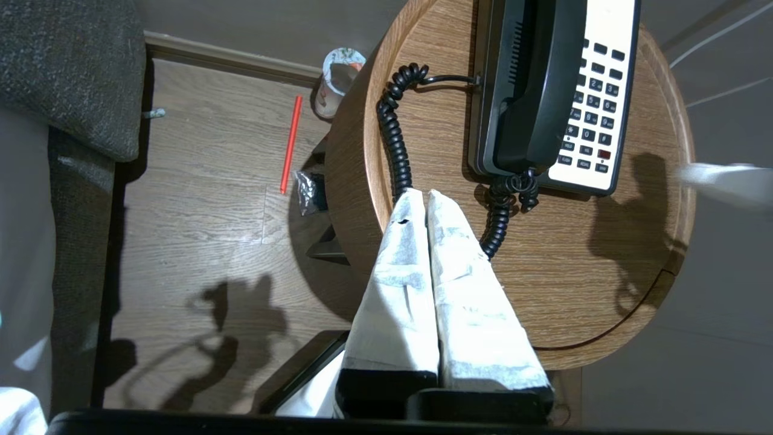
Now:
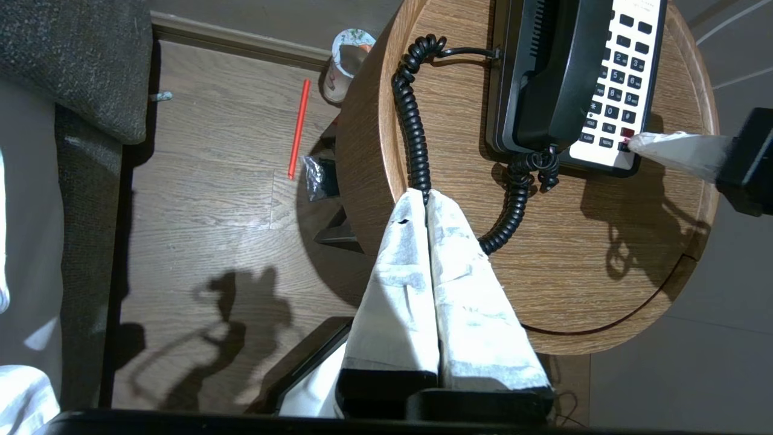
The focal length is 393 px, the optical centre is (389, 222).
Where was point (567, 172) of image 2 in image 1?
[547, 192]
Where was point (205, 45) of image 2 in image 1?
[198, 63]
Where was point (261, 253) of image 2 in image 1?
[254, 267]
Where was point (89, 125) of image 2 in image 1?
[82, 145]
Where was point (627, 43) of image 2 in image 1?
[601, 70]
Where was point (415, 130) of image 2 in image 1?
[399, 155]
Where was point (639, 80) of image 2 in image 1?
[613, 104]
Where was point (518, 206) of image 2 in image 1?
[500, 227]
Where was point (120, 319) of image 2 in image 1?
[111, 336]
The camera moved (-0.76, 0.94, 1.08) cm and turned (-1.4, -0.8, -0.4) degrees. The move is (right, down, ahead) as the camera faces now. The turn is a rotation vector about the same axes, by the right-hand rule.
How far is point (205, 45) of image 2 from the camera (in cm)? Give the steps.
In image 1: (198, 63)
Lens distortion: small
With the camera's turn undone = (198, 63) rotated by (1.4, 0.8, 0.4) degrees = (204, 51)
Disparity in y = 51 - 45 = 6 px, too small to triangulate
Depth ≈ 83.4 cm
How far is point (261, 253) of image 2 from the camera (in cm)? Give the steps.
In image 1: (254, 267)
Lens distortion: small
With the camera's turn undone = (254, 267) rotated by (1.4, 0.8, 0.4) degrees = (260, 256)
Disparity in y = 256 - 253 = 3 px, too small to triangulate
Depth ≈ 86.0 cm
